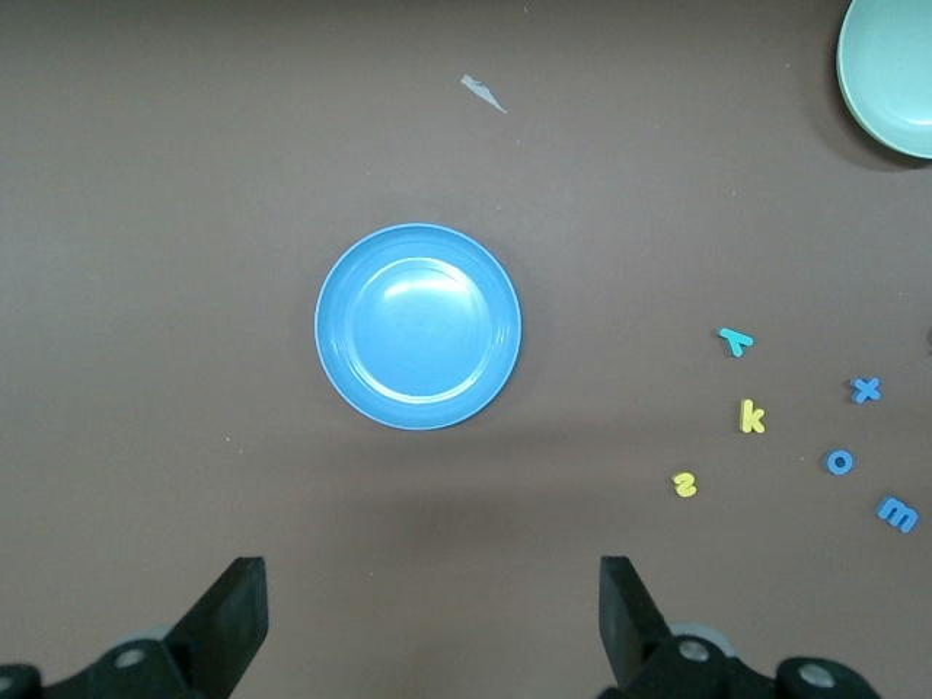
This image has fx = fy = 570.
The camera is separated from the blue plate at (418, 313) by 0.559 m.
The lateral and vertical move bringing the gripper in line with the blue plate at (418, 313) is 0.042 m left and 0.069 m up.
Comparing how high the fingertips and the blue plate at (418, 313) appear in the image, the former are lower.
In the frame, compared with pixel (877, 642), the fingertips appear higher.
